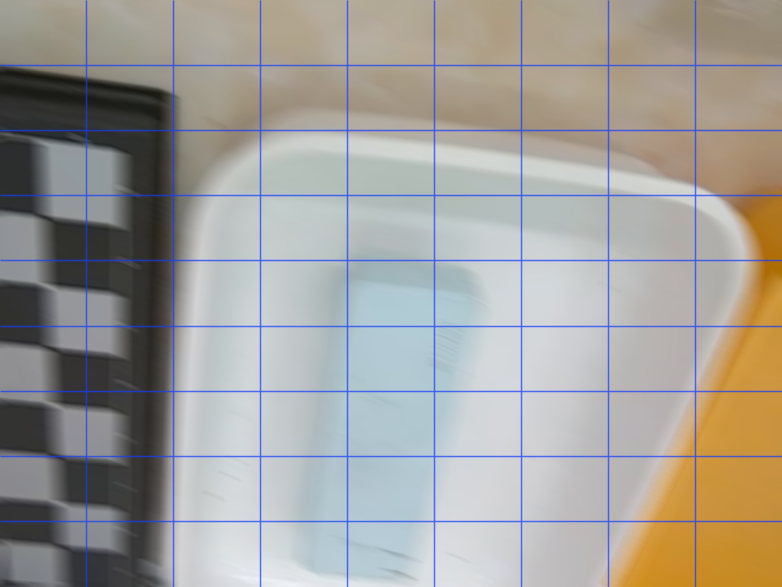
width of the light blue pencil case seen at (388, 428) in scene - 6.5 cm
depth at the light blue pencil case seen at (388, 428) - 39.2 cm
